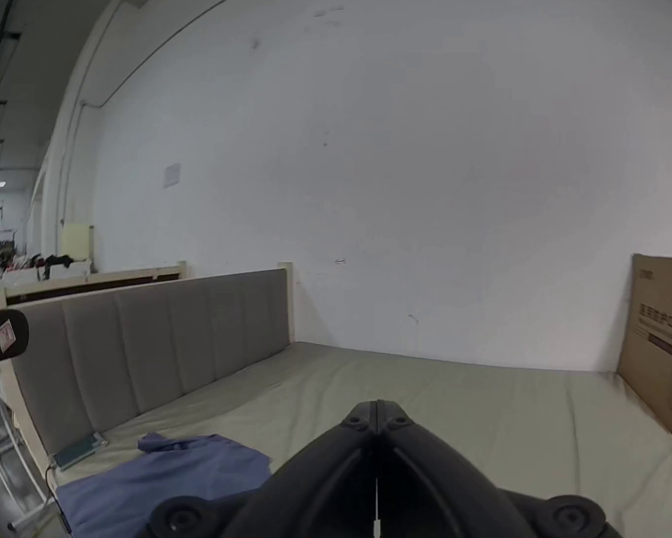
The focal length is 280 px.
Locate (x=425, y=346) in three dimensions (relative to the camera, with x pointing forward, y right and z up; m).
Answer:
(1.059, 0.359, -0.312)

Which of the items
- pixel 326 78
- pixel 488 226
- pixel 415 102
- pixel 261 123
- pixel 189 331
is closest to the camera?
pixel 189 331

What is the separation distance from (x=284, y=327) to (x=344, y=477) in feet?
4.020

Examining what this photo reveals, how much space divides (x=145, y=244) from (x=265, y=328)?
1.622 m

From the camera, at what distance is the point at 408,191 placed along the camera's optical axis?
3.483 feet

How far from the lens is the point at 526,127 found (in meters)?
0.823

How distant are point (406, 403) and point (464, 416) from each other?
17.0 cm

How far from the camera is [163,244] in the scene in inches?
72.71

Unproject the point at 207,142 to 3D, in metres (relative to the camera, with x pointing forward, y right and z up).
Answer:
(1.602, -0.849, 0.819)

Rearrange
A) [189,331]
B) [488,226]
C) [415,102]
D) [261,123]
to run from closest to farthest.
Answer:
[189,331]
[488,226]
[415,102]
[261,123]

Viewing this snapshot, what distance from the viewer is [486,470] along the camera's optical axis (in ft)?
1.341

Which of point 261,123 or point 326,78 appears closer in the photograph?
point 326,78

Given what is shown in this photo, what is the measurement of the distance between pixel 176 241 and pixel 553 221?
7.002ft

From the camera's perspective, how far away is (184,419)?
2.017 feet

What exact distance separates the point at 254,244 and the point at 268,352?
585 mm

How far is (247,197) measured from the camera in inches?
57.10

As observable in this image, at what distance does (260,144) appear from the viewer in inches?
55.22

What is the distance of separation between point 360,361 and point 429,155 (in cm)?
86.0

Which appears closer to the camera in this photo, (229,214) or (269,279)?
(269,279)

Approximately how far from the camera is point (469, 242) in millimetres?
965

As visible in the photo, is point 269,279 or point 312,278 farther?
point 312,278

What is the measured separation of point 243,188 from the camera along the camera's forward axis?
1.463 metres

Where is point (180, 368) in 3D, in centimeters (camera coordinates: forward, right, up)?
(75.0, -48.7, -29.2)
